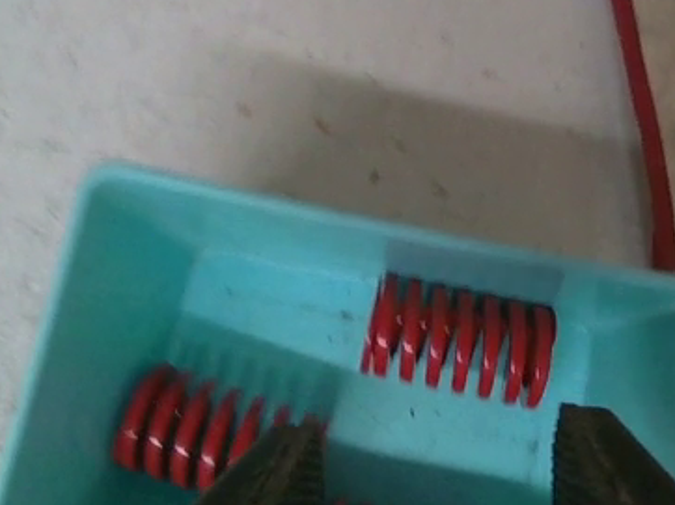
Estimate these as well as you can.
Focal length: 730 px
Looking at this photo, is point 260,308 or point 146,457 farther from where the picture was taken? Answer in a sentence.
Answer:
Point 260,308 is more distant.
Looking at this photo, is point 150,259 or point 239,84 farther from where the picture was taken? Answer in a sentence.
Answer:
Point 239,84 is more distant.
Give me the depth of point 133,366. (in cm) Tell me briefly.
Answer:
Roughly 20.5 cm.
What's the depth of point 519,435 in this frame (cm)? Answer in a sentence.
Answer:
The depth is 21.8 cm.
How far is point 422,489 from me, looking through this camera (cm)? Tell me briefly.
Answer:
Somewhere near 21.8 cm.
